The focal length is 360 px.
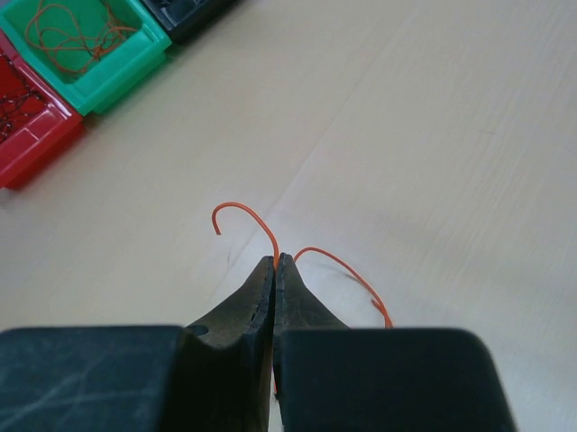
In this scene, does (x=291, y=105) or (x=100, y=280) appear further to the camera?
(x=291, y=105)

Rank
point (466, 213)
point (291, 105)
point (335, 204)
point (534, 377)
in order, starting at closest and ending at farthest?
1. point (534, 377)
2. point (466, 213)
3. point (335, 204)
4. point (291, 105)

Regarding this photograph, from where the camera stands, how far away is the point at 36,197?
36.2cm

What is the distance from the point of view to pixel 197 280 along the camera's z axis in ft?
0.87

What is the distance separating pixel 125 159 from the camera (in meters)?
0.35

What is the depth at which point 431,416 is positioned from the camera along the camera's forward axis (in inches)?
1.14

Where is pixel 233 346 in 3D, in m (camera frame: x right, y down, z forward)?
(-0.007, 0.015, 0.042)

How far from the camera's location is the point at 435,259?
22.2cm

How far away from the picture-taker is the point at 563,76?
25.4 cm

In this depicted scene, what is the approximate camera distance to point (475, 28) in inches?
11.74

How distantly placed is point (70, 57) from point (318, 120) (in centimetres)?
33.5

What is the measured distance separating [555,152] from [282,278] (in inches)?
8.69

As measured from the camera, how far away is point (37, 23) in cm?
40.9

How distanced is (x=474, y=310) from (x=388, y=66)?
0.21m

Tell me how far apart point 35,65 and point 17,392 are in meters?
0.41

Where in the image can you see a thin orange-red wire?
(255, 216)

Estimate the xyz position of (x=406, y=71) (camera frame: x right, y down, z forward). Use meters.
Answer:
(0.098, -0.124, 0.298)

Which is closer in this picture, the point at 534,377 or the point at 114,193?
the point at 534,377
